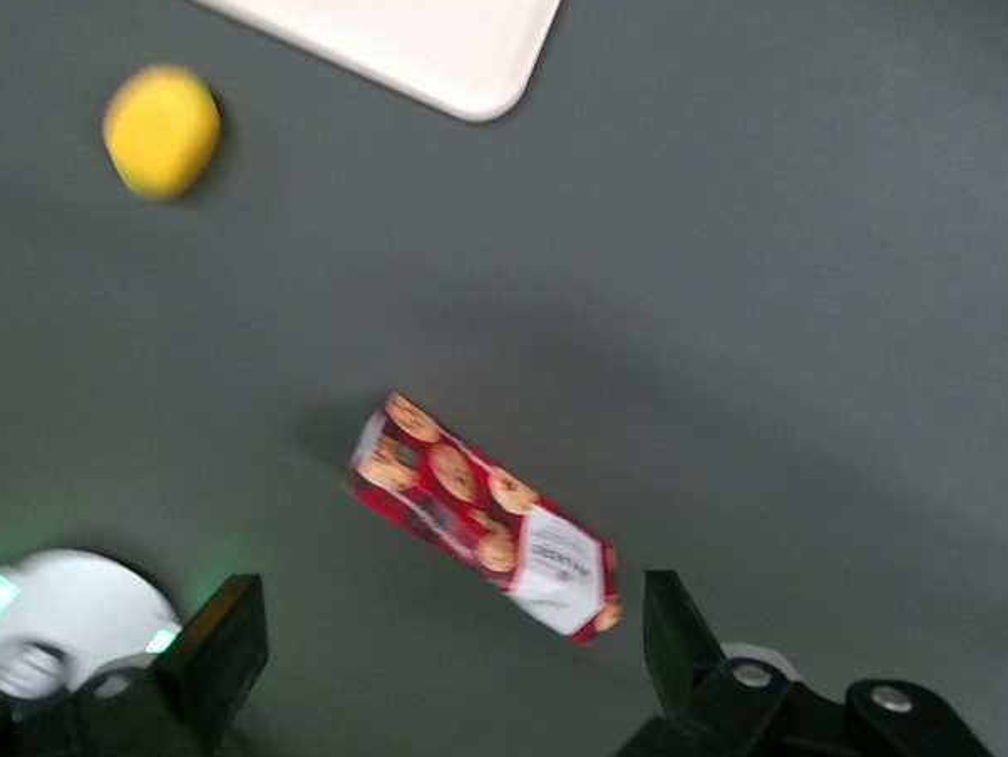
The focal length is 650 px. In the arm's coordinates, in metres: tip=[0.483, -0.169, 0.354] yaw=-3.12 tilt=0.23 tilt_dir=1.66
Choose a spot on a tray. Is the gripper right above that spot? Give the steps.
Tray: at (441, 25)
Going straight down, the gripper lands at: (468, 262)
Error right in the image: about -0.014 m
Error up in the image: about 0.157 m
Image right, in the arm's axes = (cos(yaw), sin(yaw)) = (cos(-3.12), sin(-3.12)) = (-1.000, -0.022)
Image up, in the arm's axes = (-sin(yaw), cos(yaw)) = (0.022, -1.000)
Move = error right * image right + error up * image up = -0.014 * (-1.000, -0.022) + 0.157 * (0.022, -1.000) = (0.017, -0.157) m
Target = tip + move = (0.483, -0.169) + (0.017, -0.157) = (0.500, -0.326) m
Length of the move = sqrt(0.017^2 + (-0.157)^2) = 0.158 m
Lined up (within 0.02 m)? 0.158 >= 0.02, so no
